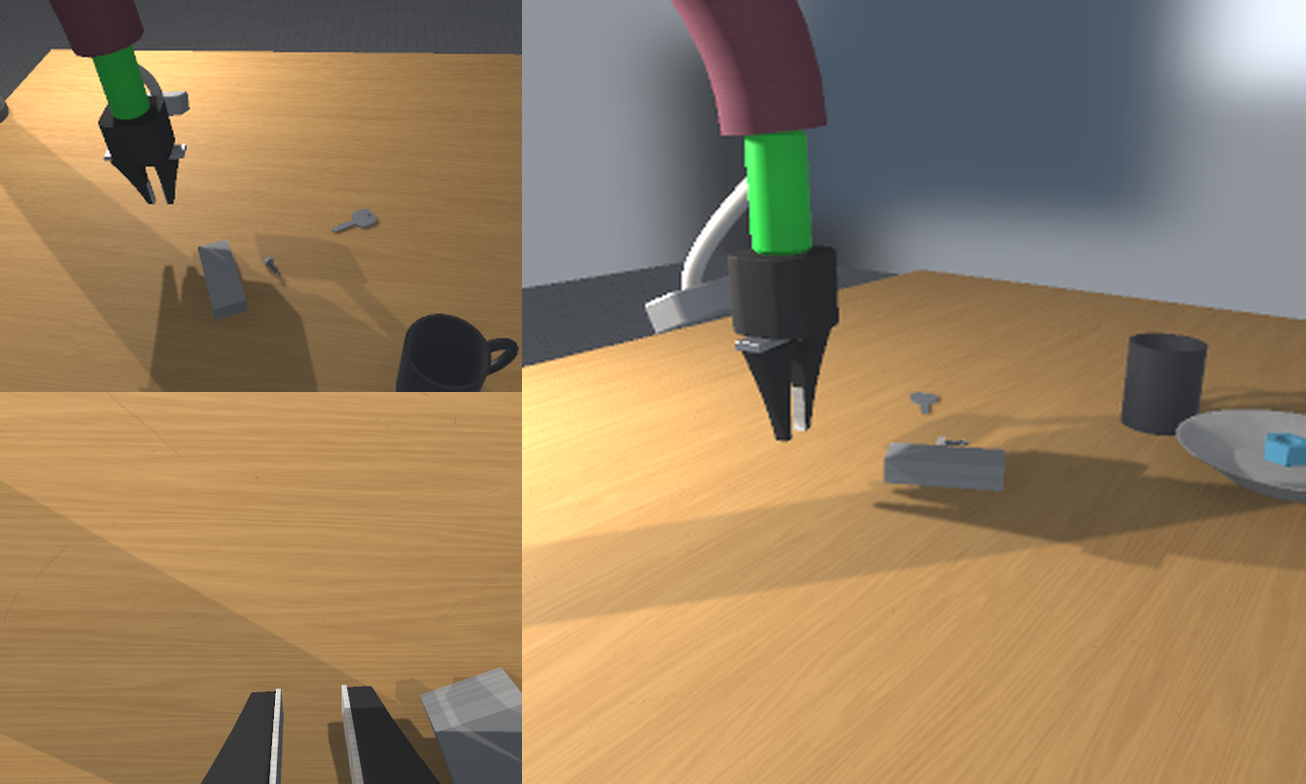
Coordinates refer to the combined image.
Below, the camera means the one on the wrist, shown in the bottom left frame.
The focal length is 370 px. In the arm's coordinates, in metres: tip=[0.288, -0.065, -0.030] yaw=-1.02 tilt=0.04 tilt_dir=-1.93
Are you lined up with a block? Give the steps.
Block: pixel (485, 731)
Spot straight below the gripper: (304, 607)
Gap right in the picture ≈ 0.069 m
Gap up in the picture ≈ -0.050 m
Picture right, in the arm's axes = (cos(yaw), sin(yaw)) = (cos(-1.02), sin(-1.02)) = (0.523, -0.852)
Picture up, in the arm's axes = (-sin(yaw), cos(yaw)) = (0.852, 0.523)
Move = gap right · picture right + gap up · picture up = 0.069 · (0.523, -0.852) + (-0.050) · (0.852, 0.523) = (-0.007, -0.085) m
Goal = tip + move = (0.288, -0.065) + (-0.007, -0.085) = (0.281, -0.150) m
Distance to move = √((-0.007)² + (-0.085)²) = 0.085 m
Lined up (within 0.02 m)? 0.085 ≥ 0.02, so no
